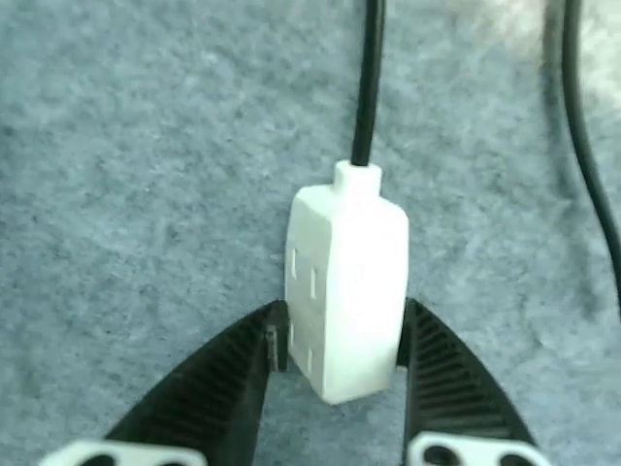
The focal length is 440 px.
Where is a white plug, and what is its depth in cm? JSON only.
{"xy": [345, 262], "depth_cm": 9.9}
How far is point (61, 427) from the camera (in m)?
0.150
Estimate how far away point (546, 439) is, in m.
0.155
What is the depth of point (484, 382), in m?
0.091
